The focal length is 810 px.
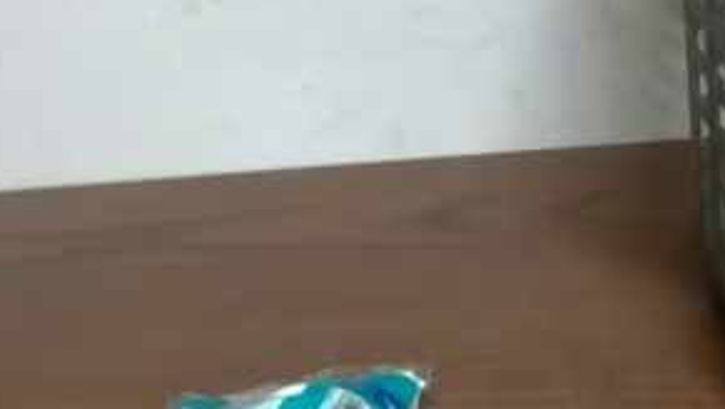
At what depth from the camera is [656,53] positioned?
1.887ft

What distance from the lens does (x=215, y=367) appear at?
0.421 meters

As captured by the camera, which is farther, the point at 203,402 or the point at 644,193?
the point at 644,193

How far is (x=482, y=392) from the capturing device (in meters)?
0.370

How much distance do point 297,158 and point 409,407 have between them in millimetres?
338

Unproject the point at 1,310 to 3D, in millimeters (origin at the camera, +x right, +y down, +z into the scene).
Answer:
(-214, 65, 509)

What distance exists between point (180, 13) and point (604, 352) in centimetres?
39.2

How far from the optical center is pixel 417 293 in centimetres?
45.7

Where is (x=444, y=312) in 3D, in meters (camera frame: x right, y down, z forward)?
(0.045, 0.059, 0.434)

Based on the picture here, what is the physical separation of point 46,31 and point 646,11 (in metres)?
0.430

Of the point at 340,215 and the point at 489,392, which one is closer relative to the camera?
the point at 489,392

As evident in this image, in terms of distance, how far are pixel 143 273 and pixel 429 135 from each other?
23.3 cm

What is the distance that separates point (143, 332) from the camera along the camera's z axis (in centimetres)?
46.2

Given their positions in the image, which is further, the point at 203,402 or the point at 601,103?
the point at 601,103

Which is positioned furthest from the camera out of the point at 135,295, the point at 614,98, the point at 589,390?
the point at 614,98

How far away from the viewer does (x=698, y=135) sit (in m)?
0.378

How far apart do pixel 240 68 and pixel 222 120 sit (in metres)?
0.044

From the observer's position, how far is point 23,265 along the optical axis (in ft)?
1.841

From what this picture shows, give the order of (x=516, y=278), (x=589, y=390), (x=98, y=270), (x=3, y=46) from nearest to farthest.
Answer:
(x=589, y=390)
(x=516, y=278)
(x=98, y=270)
(x=3, y=46)

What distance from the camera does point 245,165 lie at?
65.4cm

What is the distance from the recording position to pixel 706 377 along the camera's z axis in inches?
13.90

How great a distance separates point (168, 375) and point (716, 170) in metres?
0.287

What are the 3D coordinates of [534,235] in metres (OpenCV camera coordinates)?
(0.108, 0.019, 0.497)
